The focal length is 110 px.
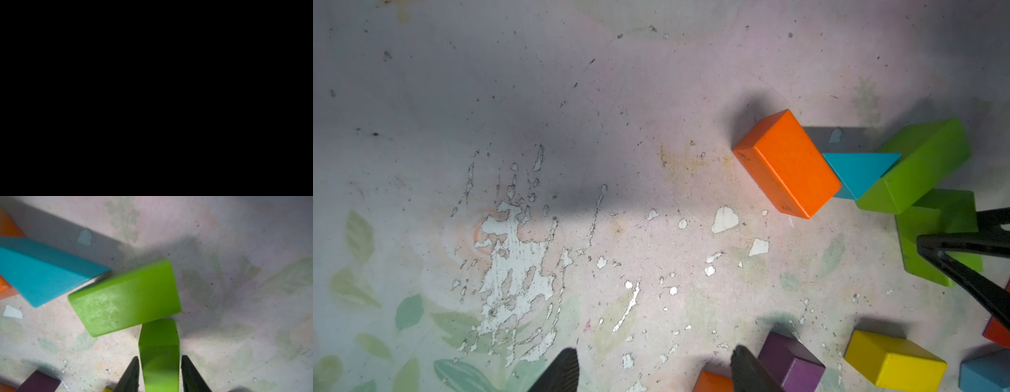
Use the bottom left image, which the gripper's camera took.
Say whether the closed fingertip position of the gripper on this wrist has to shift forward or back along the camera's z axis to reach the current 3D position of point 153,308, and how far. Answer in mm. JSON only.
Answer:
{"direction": "back", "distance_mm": 31}

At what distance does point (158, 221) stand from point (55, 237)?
7.2 cm

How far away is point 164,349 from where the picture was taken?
7.6cm

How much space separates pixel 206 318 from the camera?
0.104m

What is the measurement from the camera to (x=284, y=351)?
122 mm

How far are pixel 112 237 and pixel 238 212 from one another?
0.287ft

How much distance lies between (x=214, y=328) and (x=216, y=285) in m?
0.041

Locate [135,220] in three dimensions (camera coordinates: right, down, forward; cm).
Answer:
(-1.4, -4.7, 7.4)

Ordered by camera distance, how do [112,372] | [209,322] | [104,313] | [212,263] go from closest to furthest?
[104,313] < [212,263] < [209,322] < [112,372]

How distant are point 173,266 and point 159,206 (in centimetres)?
3.7

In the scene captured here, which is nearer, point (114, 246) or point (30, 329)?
point (114, 246)

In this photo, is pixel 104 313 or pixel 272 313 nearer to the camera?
pixel 104 313

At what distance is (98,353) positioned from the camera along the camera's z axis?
0.116 meters

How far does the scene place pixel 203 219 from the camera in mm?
75

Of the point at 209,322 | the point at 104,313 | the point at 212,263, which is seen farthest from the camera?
the point at 209,322

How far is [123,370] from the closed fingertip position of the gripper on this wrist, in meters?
0.059

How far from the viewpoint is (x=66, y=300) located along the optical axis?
0.094 meters

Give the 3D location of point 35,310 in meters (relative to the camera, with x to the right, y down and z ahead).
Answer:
(-0.107, 0.012, 0.097)

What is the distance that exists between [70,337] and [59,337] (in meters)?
0.011

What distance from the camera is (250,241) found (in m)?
0.080

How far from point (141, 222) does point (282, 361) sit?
204mm

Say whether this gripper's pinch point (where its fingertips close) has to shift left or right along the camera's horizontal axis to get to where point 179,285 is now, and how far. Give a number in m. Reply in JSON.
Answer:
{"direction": "right", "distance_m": 0.018}

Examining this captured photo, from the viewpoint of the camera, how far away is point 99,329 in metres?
0.069

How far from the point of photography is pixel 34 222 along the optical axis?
7.3 cm

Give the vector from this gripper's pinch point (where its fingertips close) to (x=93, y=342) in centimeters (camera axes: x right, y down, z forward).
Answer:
(-6.4, -0.7, 1.6)

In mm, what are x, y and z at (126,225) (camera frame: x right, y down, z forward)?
(-21, -45, 75)
